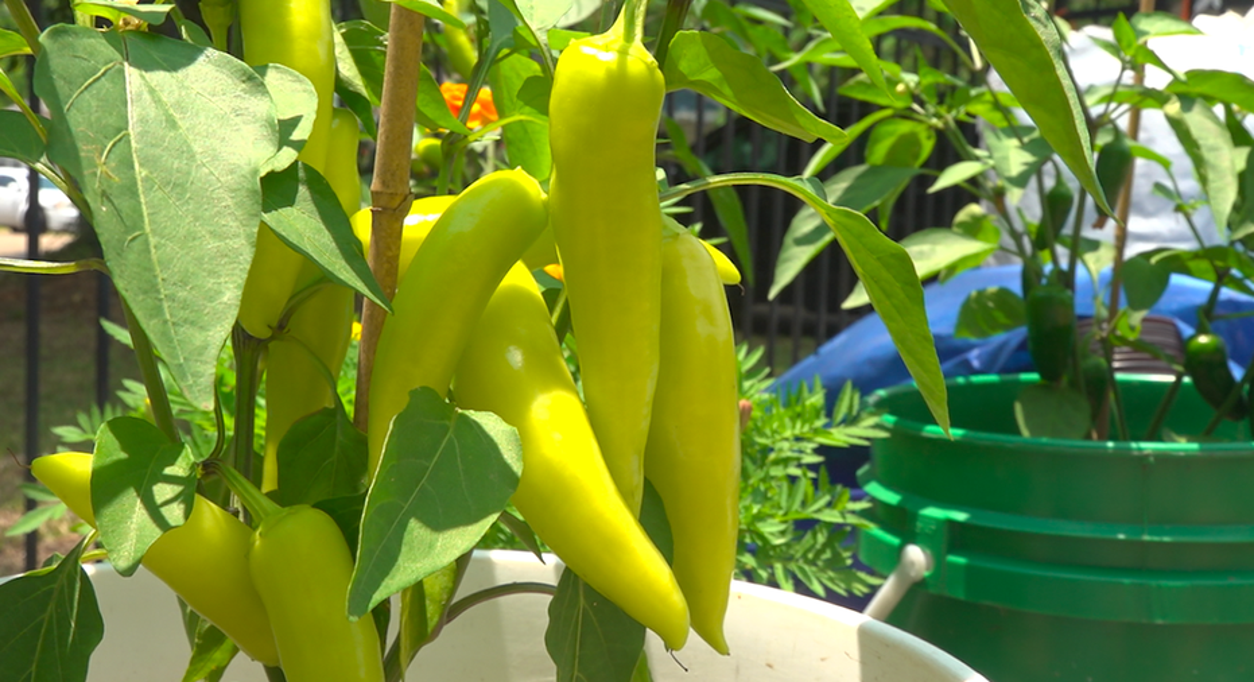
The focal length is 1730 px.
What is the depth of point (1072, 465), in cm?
107.5
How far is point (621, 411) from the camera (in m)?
0.643
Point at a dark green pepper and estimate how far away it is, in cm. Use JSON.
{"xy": [1051, 329], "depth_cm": 121.3}
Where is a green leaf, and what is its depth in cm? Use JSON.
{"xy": [165, 178], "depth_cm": 55.8}
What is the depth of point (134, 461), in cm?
64.1
